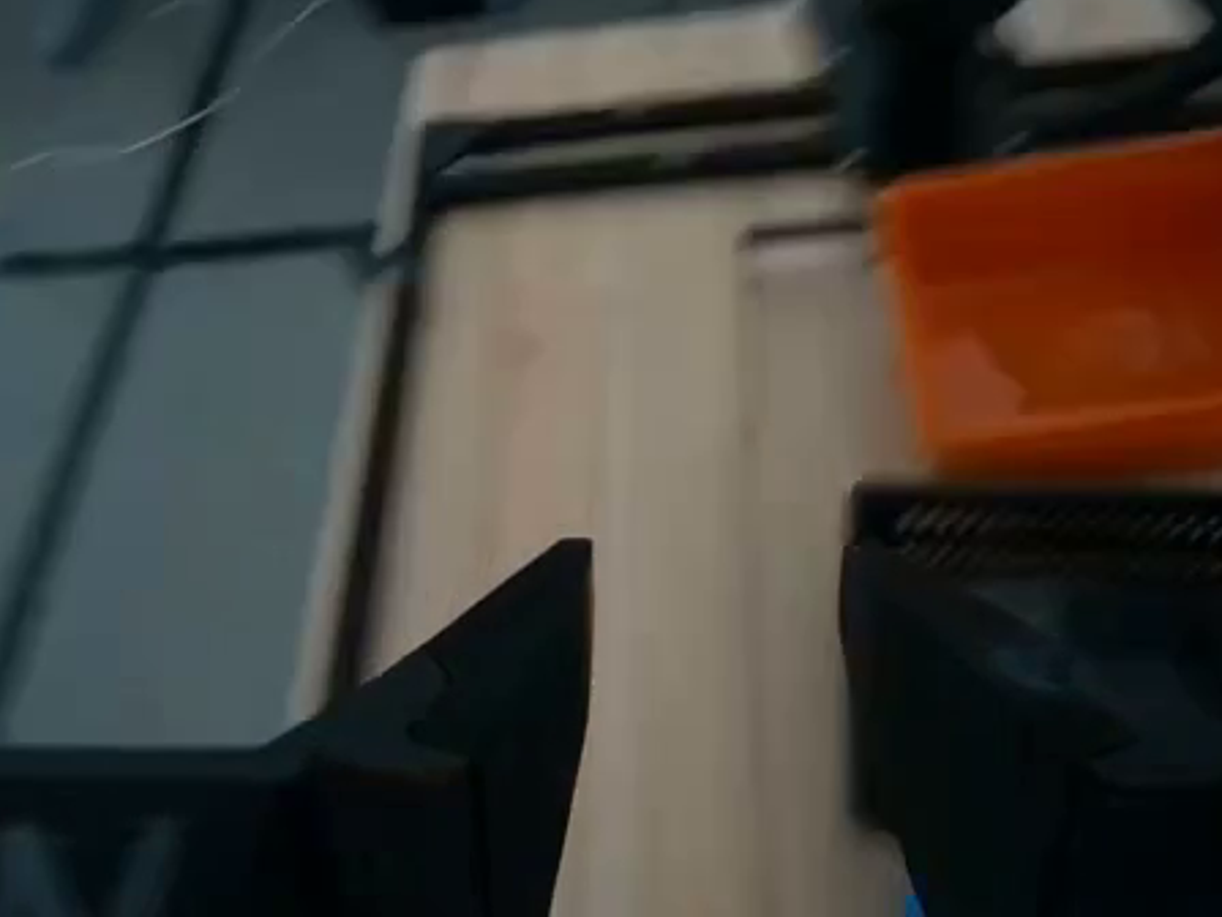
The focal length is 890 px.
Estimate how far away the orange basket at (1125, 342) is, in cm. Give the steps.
True size ≈ 12.8 cm
Edges: (1128, 145), (1178, 469)
Size in the image = √((1178 − 1128)² + (469 − 145)²) = 328 px
Depth = focal length × true size / size in the image = 890 × 12.8 / 328 = 34.7 cm
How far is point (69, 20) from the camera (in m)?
2.38
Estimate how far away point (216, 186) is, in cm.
202.5
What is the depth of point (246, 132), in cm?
210.7
